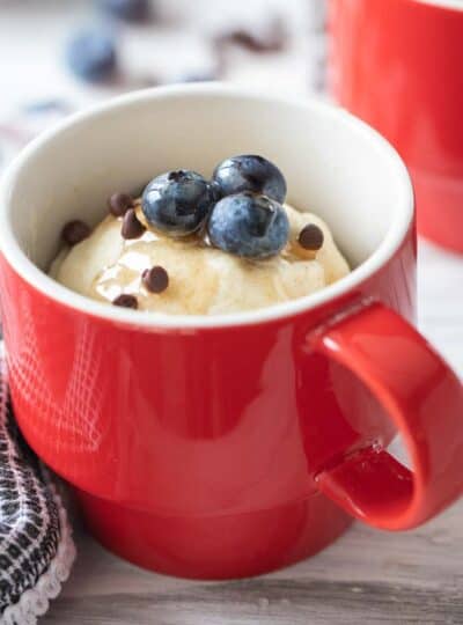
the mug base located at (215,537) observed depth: 40.7 centimetres
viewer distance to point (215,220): 39.3 centimetres
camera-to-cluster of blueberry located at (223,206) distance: 39.1 centimetres
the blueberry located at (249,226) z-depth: 38.8 centimetres
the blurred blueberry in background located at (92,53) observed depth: 58.3 centimetres
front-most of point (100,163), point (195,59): point (100,163)
